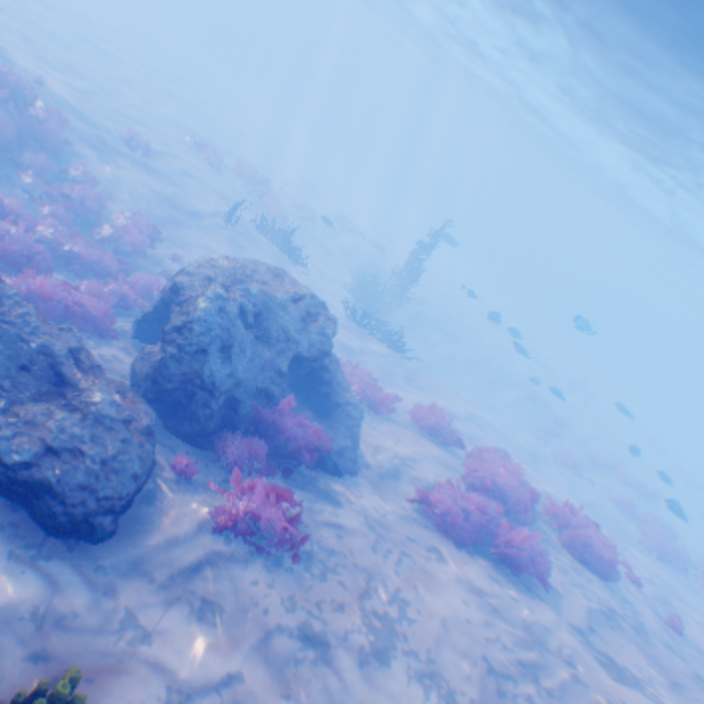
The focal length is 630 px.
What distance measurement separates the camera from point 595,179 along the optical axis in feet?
180

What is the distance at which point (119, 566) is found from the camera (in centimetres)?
702

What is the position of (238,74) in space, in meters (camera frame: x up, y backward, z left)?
(34.81, -76.67, 14.37)

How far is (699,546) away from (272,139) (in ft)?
123

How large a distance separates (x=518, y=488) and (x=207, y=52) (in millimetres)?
72081

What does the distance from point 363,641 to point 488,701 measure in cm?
181

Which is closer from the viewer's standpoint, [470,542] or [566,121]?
[470,542]

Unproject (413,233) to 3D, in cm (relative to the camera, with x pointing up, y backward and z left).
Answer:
(1168, -6321, -546)

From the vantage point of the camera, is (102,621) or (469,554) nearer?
(102,621)

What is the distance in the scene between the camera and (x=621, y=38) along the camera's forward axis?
22843mm

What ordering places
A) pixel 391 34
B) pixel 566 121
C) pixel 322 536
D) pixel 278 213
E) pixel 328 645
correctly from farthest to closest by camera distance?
pixel 391 34 > pixel 566 121 > pixel 278 213 > pixel 322 536 > pixel 328 645

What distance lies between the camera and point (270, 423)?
1059 cm

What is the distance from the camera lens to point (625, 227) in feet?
229

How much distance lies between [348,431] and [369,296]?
810 inches

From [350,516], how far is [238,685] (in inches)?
148

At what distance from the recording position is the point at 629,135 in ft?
112

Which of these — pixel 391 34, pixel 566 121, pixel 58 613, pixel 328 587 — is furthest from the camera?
pixel 391 34

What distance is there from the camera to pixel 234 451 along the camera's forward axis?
9642mm

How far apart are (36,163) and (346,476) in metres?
12.3

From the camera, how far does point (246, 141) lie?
131 feet

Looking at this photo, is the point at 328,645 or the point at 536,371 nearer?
the point at 328,645

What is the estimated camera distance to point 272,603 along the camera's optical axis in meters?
7.70

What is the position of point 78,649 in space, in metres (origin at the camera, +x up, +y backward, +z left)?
(-2.93, -6.01, 2.72)
